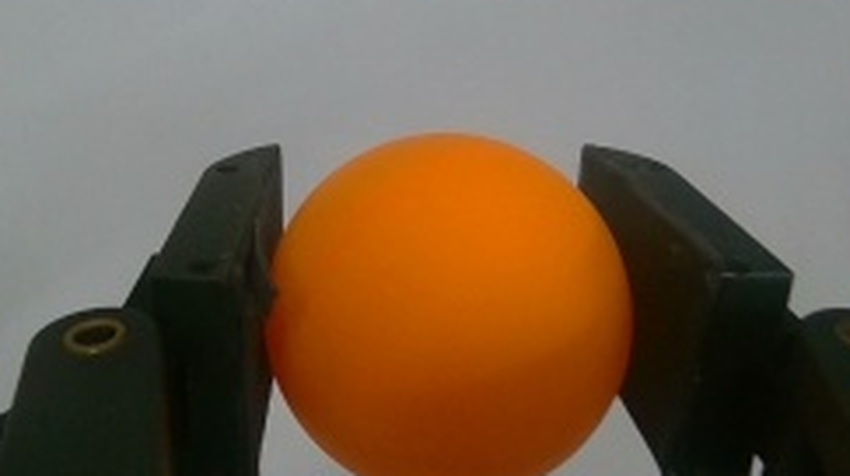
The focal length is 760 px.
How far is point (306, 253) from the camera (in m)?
0.089
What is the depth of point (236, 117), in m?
0.248
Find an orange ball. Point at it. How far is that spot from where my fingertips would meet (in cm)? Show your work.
Where the fingertips would meet: at (421, 213), depth ~ 11.2 cm
Orange ball: at (449, 330), depth ~ 8.0 cm
Forward = object depth - fingertip depth = 8.0 - 11.2 = -3.2 cm
Right of the fingertips ~ 0.0 cm
Down from the fingertips ~ 1.2 cm
Total distance = sqrt(forward**2 + right**2 + down**2) = sqrt((-3.2)**2 + 0.0**2 + 1.2**2) = 3.4 cm
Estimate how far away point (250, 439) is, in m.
0.082
